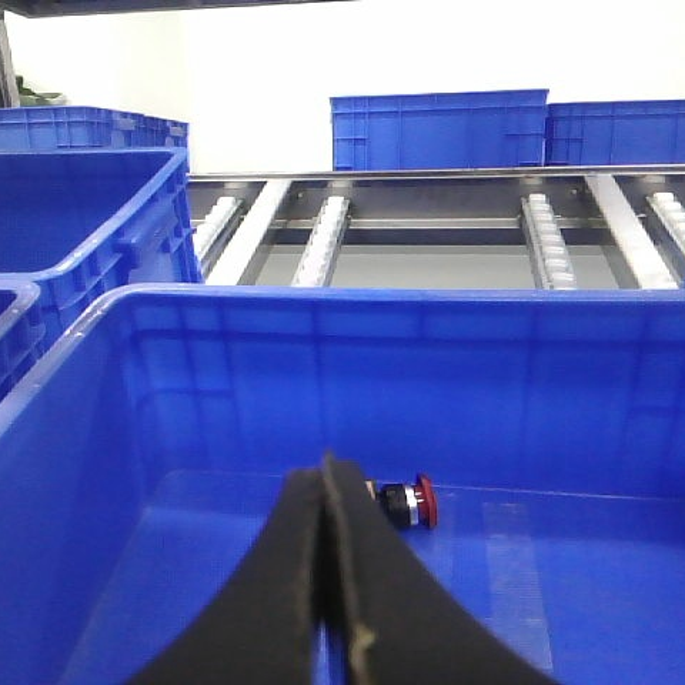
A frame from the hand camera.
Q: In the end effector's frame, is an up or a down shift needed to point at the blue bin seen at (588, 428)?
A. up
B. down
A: B
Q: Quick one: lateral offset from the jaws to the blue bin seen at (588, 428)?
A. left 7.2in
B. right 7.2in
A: B
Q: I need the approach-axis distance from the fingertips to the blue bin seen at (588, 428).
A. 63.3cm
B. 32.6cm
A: B
